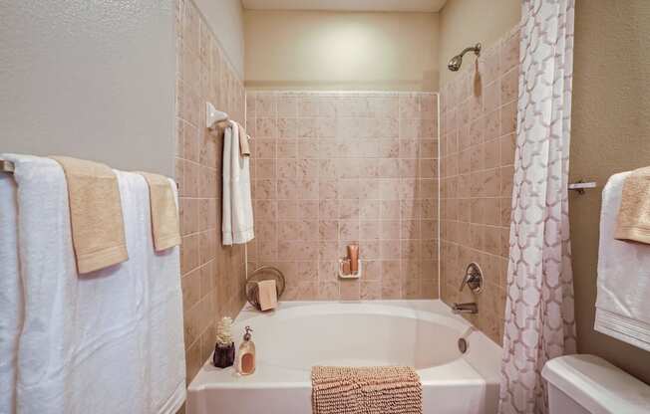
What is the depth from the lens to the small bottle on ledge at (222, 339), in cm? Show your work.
Edges: (227, 316), (222, 368)
True size across the view ≈ 24.9 cm
Size in pixels = √((227 - 222)² + (368 - 316)²) = 52 px
Focal length ≈ 280 px
Depth = focal length · true size / size in pixels = 280 · 24.9 / 52 = 134.1 cm
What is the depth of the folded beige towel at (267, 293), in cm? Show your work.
Edges: (266, 279), (268, 310)
True size across the view ≈ 22.0 cm
Size in pixels = √((268 - 266)² + (310 - 279)²) = 31 px
Depth = focal length · true size / size in pixels = 280 · 22.0 / 31 = 198.7 cm
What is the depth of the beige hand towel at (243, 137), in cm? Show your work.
Edges: (241, 125), (245, 156)
True size across the view ≈ 18.0 cm
Size in pixels = √((245 - 241)² + (156 - 125)²) = 31 px
Depth = focal length · true size / size in pixels = 280 · 18.0 / 31 = 162.6 cm
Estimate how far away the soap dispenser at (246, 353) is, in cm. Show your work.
Edges: (246, 325), (246, 375)
True size across the view ≈ 22.4 cm
Size in pixels = 375 - 325 = 50 px
Depth = focal length · true size / size in pixels = 280 · 22.4 / 50 = 125.4 cm
